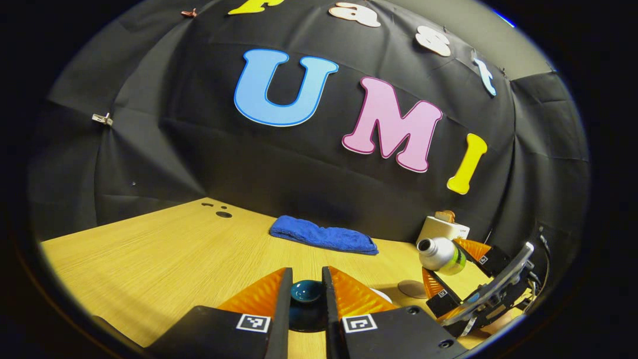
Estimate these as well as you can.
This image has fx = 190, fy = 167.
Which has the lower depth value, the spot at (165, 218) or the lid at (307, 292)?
the lid at (307, 292)

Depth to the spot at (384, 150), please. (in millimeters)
approx. 681 mm

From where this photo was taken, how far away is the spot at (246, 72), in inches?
approx. 21.8 in

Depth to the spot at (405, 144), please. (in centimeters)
approx. 68.5 cm

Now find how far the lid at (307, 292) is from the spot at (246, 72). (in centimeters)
approx. 74.0 cm

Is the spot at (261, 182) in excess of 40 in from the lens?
no

